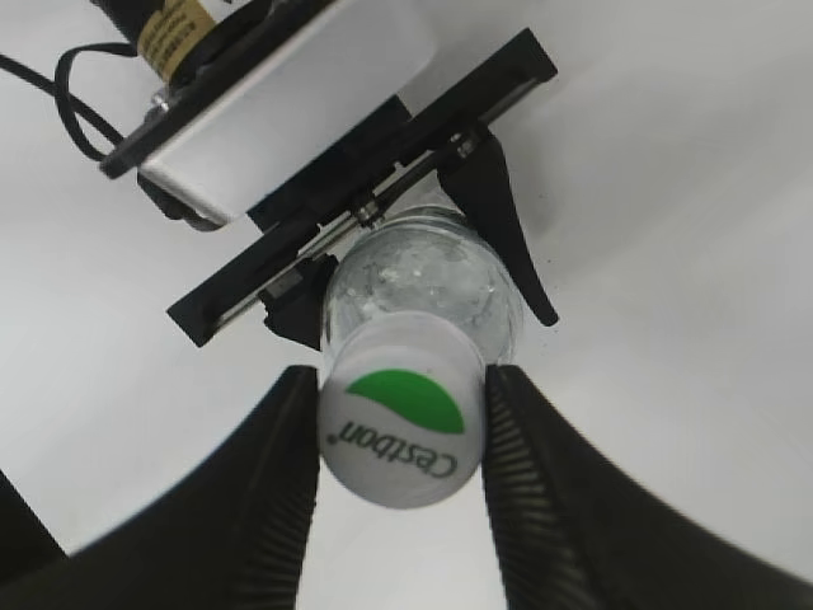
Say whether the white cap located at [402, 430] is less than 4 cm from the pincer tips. yes
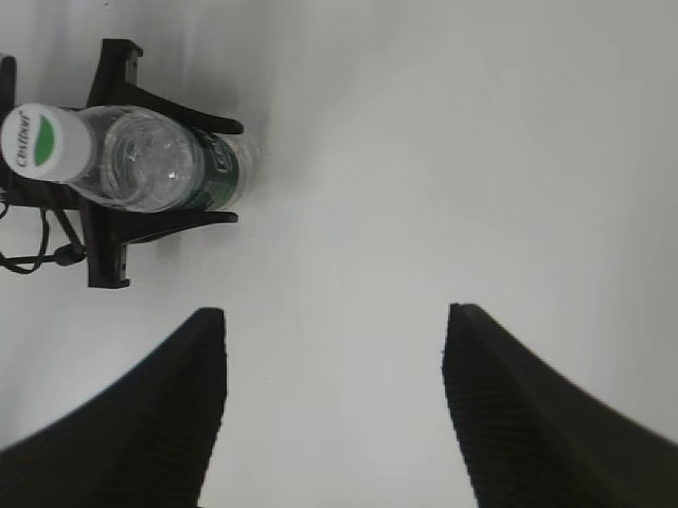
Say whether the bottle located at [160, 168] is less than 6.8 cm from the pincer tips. no
